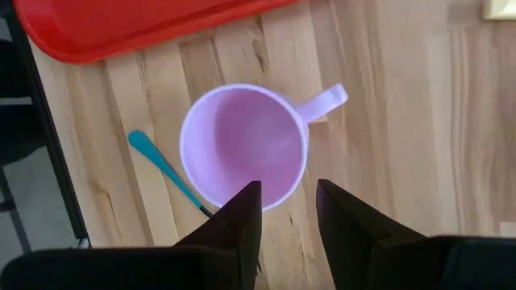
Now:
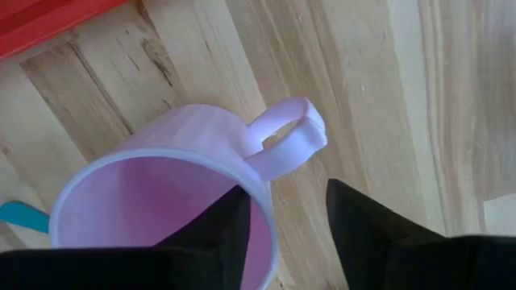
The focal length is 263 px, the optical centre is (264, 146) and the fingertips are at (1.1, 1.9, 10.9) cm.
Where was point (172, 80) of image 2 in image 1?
[265, 69]
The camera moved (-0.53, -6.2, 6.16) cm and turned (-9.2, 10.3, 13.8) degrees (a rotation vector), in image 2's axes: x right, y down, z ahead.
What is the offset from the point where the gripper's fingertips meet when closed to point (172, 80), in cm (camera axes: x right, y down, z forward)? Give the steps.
Same point in image 1: (265, 69)
Lens distortion: small
Without the rotation = (265, 69) rotated by (9.2, -10.3, -13.8) degrees = (191, 27)
Disparity in y = 27 - 80 = -53 px
Pixels from centre = 27 - 146 = -119 px
Depth = (focal length · move down - pixels from centre · move ahead) / disparity = (263 · (-6.2) - (-119) · 6.16) / (-53) = (-1630.6 - (-733.04)) / (-53) = -897.56 / (-53) = 16.9 cm
Right of the camera = (x - centre x) · depth / focal length = (172 - 264) · 16.9 / 263 = -5.9 cm
Down from the camera = (y - centre y) · depth / focal length = (80 - 146) · 16.9 / 263 = -4.2 cm
From the fingertips = (right, down, depth) - fingertips = (-5.9, -4.2, 16.9) - (1.1, 1.9, 10.9) = (-7.0, -6.1, 6.0) cm
Would the fingertips close on that exact spot? no
